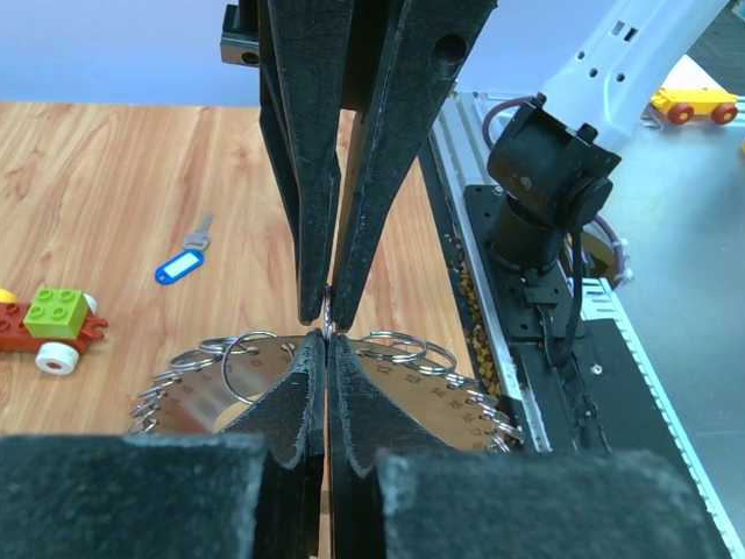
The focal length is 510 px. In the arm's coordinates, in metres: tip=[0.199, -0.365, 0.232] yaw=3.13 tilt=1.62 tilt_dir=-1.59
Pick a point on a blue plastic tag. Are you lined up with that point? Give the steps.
Blue plastic tag: pixel (187, 261)
Going straight down, the gripper lands at: (323, 548)
Error right in the image ~ -0.127 m
Error up in the image ~ 0.236 m
Image right, in the arm's axes = (cos(yaw), sin(yaw)) = (cos(3.13), sin(3.13)) = (-1.000, 0.012)
Image up, in the arm's axes = (-sin(yaw), cos(yaw)) = (-0.012, -1.000)
Move = error right * image right + error up * image up = -0.127 * (-1.000, 0.012) + 0.236 * (-0.012, -1.000) = (0.124, -0.238) m
New position = tip + move = (0.199, -0.365) + (0.124, -0.238) = (0.323, -0.603) m
Length of the move = sqrt(0.124**2 + (-0.238)**2) = 0.268 m
Lined up (within 0.02 m)? 0.268 >= 0.02, so no
